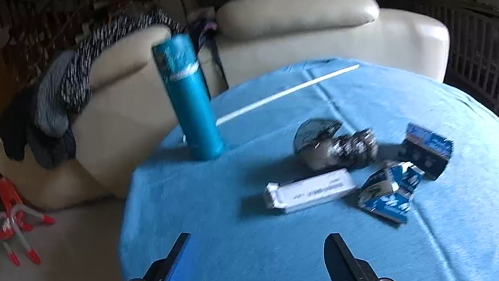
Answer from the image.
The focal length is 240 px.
Q1. Which is nearer to us in this shot, the white slim box @ (312, 195) or the long white stick?
A1. The white slim box.

Q2. How long would a straight line from the blue box @ (426, 150) to the dark crumpled wrapper @ (333, 144) be? A rough figure will do.
A2. Approximately 15 cm.

Q3. So how far away from us is the dark crumpled wrapper in this picture? A rough figure will do.
A3. Approximately 32 cm.

Q4. Give me the range from the camera to the teal flask. A rough figure will do.
A4. Approximately 35 cm.

Q5. What's the distance to the cream sofa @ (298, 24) from the camera position? A rough figure will do.
A5. Approximately 60 cm.

